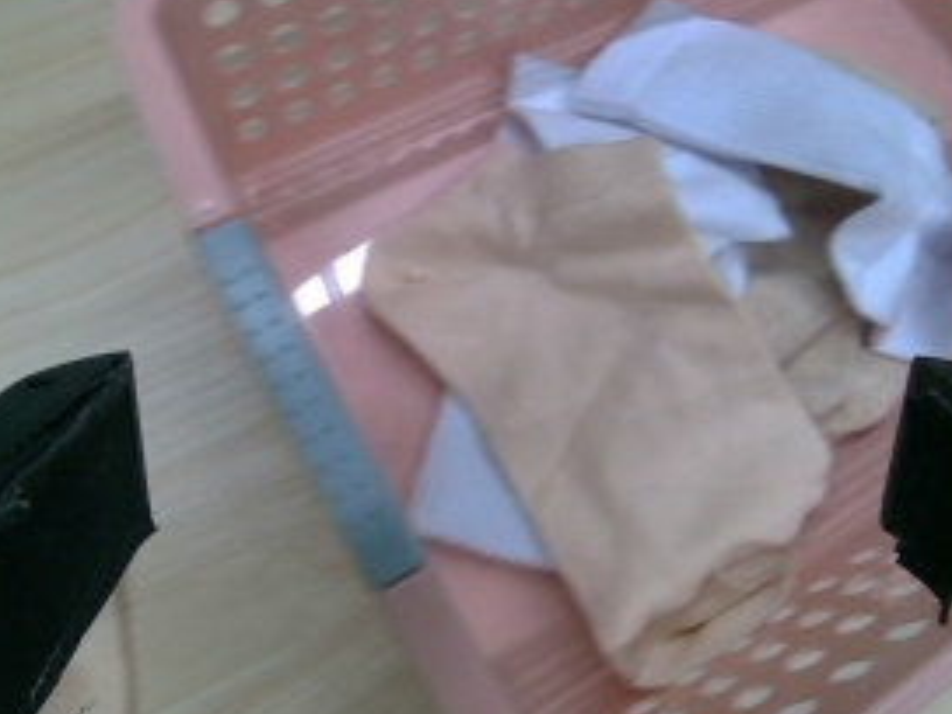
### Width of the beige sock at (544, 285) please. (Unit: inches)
Approx. 3.0 inches.

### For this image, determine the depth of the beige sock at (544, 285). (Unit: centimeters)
Approx. 21.6 centimeters.

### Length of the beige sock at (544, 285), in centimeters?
Approx. 14.7 centimeters.

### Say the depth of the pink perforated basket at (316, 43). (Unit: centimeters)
Approx. 21.4 centimeters.

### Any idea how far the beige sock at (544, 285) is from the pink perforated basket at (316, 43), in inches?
Approx. 3.7 inches.

